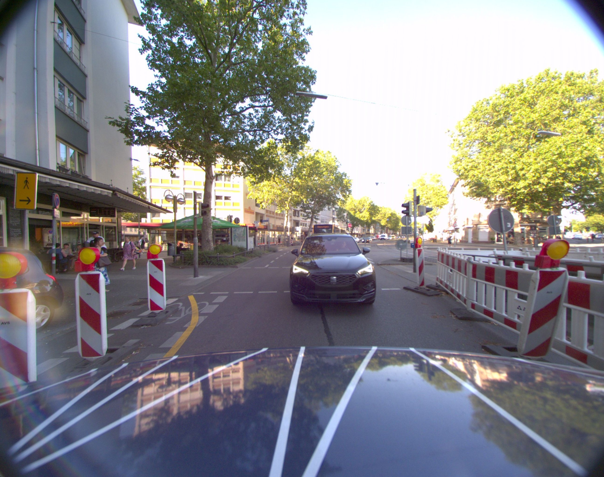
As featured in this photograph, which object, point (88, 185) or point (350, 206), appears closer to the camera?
point (88, 185)

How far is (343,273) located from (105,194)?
10.5 meters

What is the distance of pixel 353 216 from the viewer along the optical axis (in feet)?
237

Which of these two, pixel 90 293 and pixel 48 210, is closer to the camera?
pixel 90 293

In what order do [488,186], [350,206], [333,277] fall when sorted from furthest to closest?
[350,206] → [488,186] → [333,277]

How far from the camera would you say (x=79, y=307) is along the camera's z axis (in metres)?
2.42

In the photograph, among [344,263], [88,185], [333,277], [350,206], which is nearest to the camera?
[333,277]

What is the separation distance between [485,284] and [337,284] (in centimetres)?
234

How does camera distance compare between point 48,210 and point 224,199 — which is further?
point 224,199

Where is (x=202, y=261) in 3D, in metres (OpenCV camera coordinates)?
(-5.19, 1.09, 10.92)

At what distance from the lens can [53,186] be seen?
23.0 feet

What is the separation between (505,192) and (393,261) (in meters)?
27.6

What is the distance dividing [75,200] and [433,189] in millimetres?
59027

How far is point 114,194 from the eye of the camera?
9.37 meters

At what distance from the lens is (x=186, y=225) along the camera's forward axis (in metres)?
13.5

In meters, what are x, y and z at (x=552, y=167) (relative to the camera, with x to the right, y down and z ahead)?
(26.05, -7.62, 22.13)

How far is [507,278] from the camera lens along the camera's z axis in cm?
306

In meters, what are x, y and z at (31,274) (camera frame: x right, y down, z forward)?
(-4.58, 0.57, 3.57)

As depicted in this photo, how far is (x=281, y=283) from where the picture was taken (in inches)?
303

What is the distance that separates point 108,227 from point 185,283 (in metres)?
11.7

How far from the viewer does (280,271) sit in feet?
33.9

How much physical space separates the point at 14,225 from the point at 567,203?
190 feet

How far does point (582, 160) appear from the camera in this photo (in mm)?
20335
